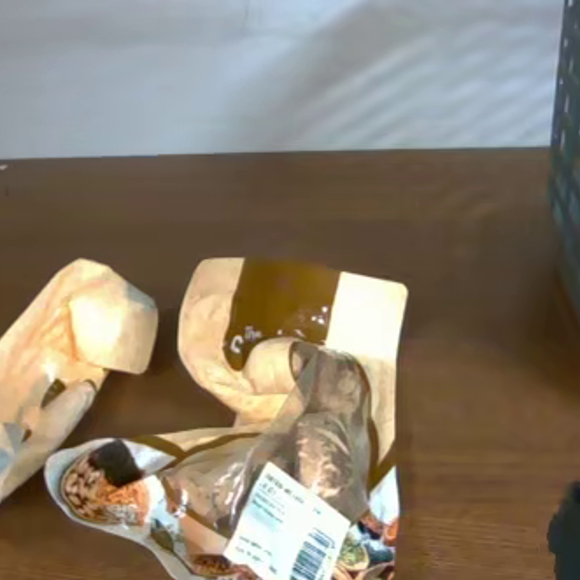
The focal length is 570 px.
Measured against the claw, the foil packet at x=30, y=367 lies left.
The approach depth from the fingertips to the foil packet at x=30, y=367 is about twenty centimetres.
